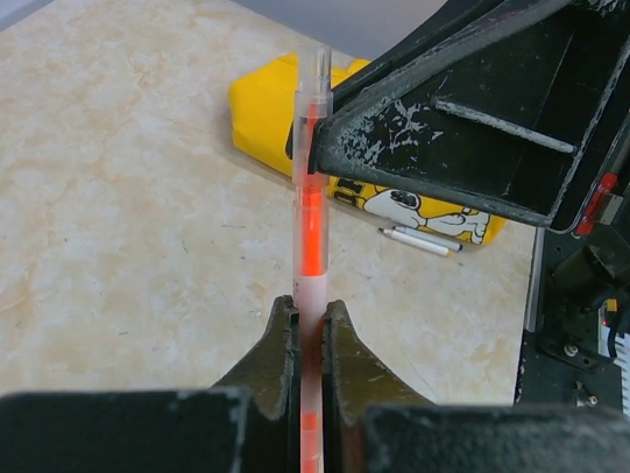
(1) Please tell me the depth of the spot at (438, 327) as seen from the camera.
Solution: approximately 46.8 cm
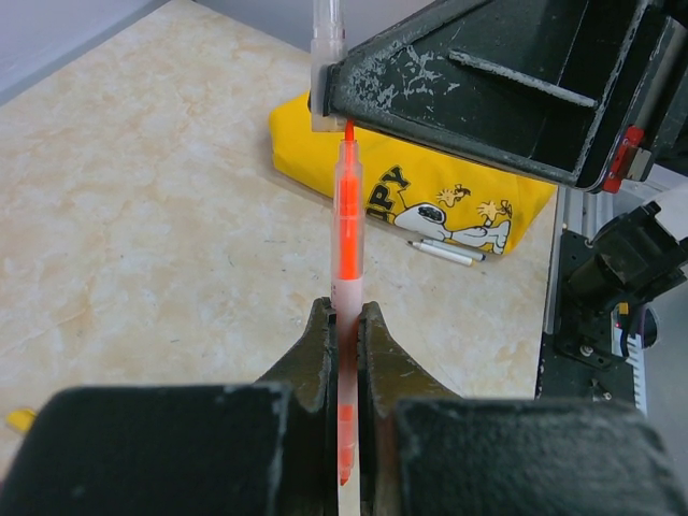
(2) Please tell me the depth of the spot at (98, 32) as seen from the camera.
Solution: approximately 61.7 cm
